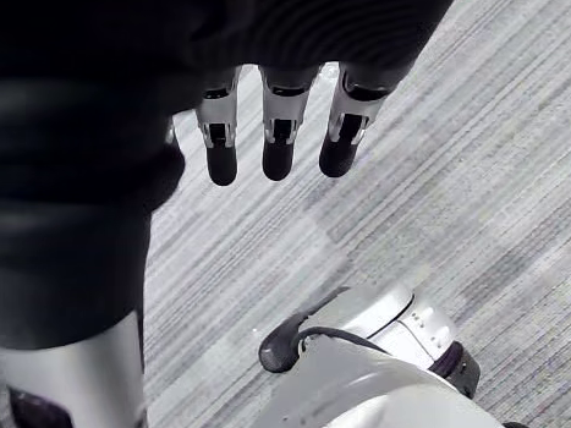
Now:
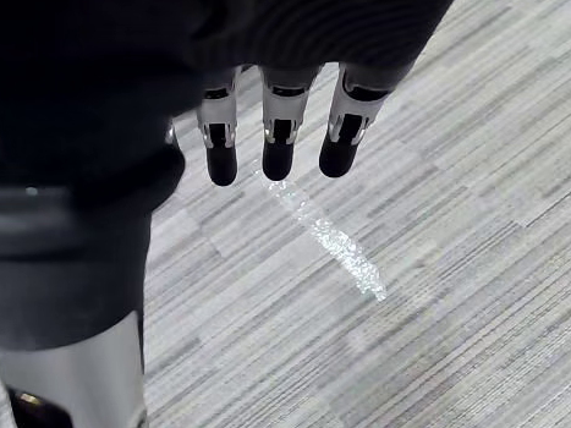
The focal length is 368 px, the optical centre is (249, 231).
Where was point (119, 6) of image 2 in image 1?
on the gripper
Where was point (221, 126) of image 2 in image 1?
on the gripper
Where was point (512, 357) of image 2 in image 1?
[501, 144]
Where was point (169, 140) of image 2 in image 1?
on the gripper
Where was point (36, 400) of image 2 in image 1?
on the gripper
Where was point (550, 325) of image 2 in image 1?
[544, 104]
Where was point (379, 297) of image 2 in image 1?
hidden
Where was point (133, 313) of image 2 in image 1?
on the gripper
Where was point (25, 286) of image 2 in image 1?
on the gripper
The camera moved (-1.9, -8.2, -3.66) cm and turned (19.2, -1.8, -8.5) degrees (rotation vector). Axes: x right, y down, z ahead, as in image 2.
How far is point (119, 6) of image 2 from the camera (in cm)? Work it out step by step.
Match in image 1: it moves with the camera, so can't triangulate
Depth by eye ≈ 4.5 cm
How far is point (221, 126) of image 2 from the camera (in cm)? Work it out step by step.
Match in image 1: it moves with the camera, so can't triangulate
Depth by eye ≈ 14.6 cm
